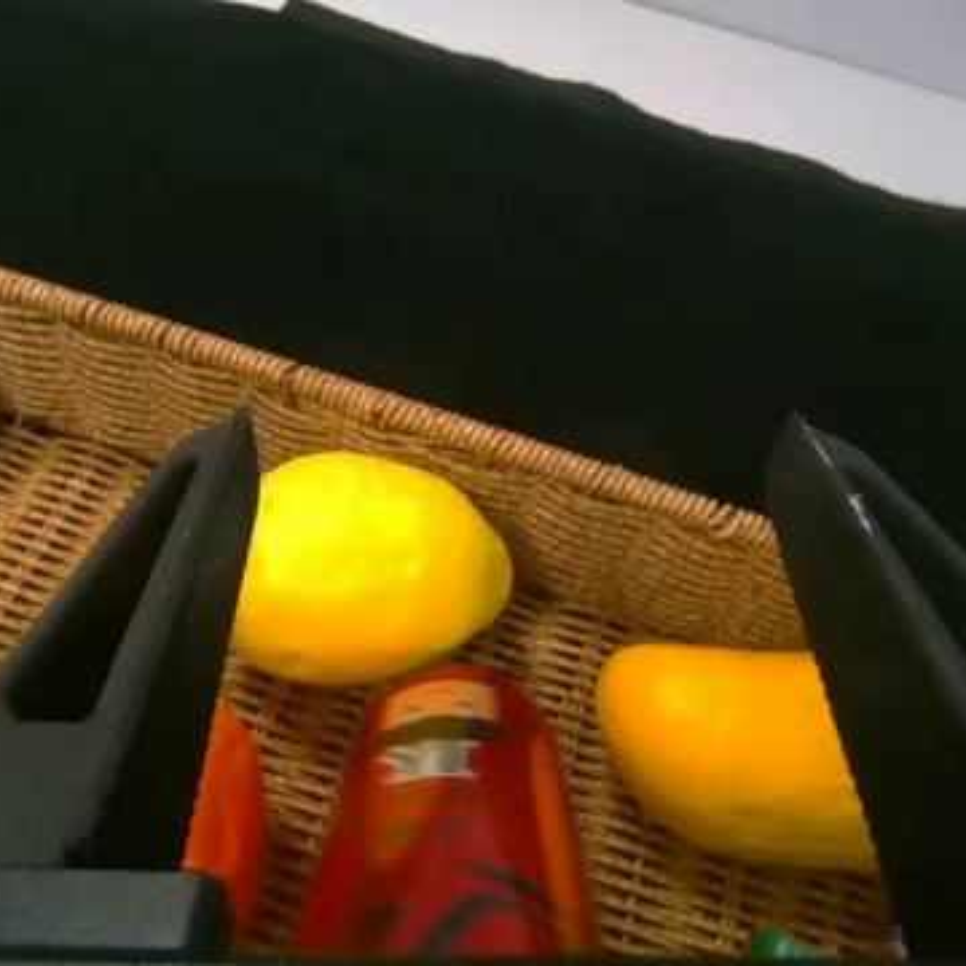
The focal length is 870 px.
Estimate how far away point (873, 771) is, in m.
0.095
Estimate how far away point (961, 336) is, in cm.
43.2
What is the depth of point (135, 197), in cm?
39.3
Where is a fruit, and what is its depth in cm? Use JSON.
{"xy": [715, 715], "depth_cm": 23.1}
